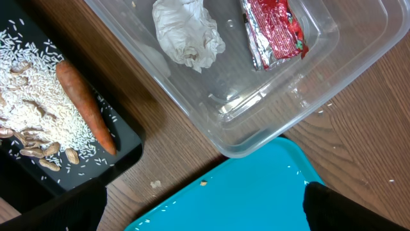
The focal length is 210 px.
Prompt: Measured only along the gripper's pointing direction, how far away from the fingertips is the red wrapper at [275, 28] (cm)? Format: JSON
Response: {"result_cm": 16.6}

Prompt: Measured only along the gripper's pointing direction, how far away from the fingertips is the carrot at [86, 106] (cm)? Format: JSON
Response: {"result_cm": 15.5}

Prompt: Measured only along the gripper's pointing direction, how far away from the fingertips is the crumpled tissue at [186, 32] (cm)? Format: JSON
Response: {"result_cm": 15.7}

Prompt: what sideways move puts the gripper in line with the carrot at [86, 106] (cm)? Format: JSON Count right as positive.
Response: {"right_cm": -14.1}

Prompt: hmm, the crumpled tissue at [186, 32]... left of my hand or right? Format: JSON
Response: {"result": "left"}

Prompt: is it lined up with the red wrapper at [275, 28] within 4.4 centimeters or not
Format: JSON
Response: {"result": false}

